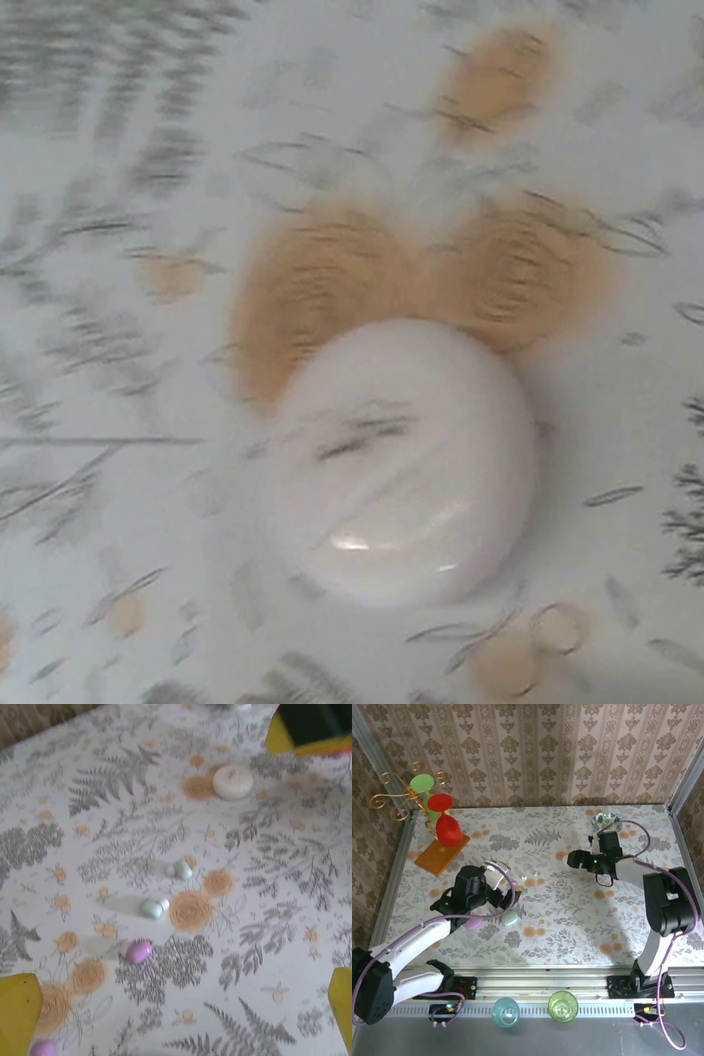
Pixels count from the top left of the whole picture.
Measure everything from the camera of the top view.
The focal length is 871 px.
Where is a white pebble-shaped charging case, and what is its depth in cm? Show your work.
Location: (405, 460)
Endpoints: (400, 320), (400, 607)
Apparent span = 607 - 320 = 287 px
True span ≈ 4.7 cm
Distance = focal length · true span / apparent span = 871 · 4.7 / 287 = 14.3 cm
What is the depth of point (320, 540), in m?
0.146
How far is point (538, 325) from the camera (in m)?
0.152
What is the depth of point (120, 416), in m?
0.200
